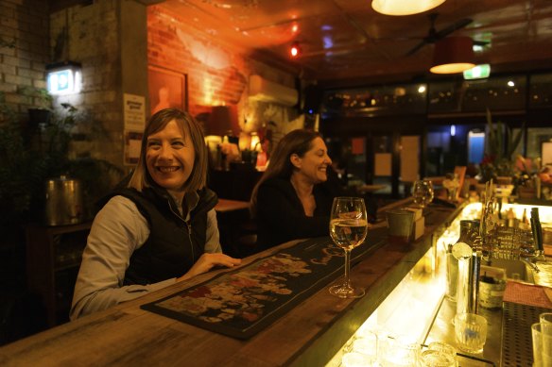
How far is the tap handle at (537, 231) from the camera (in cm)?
155.0
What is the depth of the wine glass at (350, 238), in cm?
102.1
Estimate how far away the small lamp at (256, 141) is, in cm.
683.2
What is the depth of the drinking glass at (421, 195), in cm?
210.9
